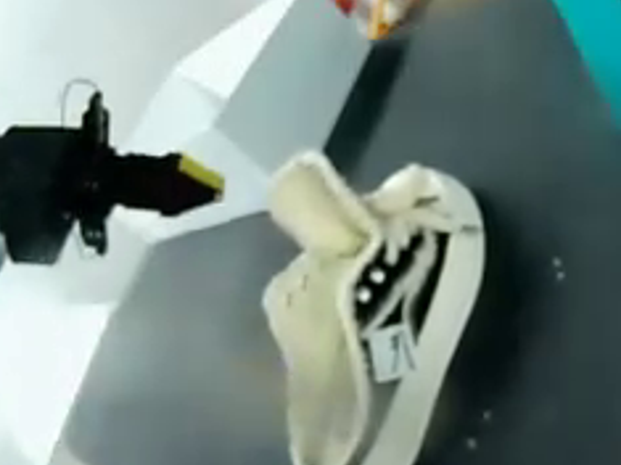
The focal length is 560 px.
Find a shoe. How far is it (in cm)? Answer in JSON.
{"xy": [371, 307], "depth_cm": 35.9}
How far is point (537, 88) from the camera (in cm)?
47.3
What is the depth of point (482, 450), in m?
0.337
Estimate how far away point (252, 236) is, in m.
0.674
